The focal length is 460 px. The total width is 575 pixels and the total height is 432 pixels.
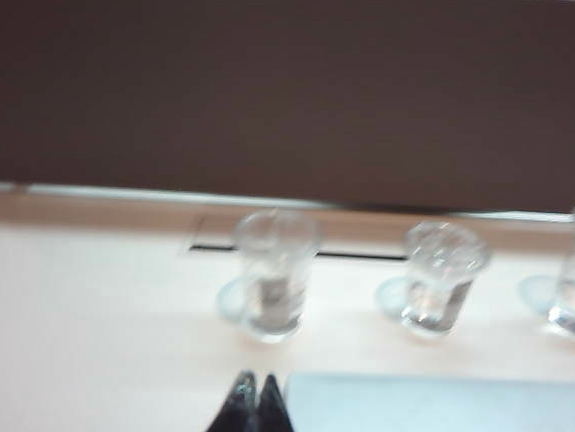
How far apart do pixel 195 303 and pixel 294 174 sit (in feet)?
0.89

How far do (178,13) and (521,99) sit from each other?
0.49 m

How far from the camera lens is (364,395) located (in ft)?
1.45

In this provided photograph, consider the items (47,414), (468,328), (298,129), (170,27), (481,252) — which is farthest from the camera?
(298,129)

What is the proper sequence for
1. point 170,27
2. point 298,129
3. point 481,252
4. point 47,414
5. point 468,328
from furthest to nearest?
point 298,129, point 170,27, point 468,328, point 481,252, point 47,414

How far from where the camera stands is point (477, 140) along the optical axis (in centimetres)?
68.6

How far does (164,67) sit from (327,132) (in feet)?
0.83

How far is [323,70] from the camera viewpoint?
643mm

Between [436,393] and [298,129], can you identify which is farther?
[298,129]

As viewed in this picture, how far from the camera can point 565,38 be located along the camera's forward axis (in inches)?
23.49

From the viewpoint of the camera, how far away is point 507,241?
71.9cm

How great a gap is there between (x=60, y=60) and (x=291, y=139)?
1.143ft

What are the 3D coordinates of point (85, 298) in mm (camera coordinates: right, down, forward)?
(-251, 102, 584)

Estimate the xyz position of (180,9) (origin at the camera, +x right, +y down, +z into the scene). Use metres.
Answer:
(-0.143, -0.275, 0.614)

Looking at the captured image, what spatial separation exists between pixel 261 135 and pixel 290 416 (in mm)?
421

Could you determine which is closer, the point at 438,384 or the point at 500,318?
the point at 438,384

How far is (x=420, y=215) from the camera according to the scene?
0.78 m

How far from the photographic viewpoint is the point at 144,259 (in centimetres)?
65.8

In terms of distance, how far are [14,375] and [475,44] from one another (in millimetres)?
674

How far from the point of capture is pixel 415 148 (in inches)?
27.61

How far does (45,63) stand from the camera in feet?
2.20

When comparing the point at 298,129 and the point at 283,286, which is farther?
the point at 298,129

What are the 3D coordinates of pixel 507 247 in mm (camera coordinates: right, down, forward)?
(343, 49, 705)
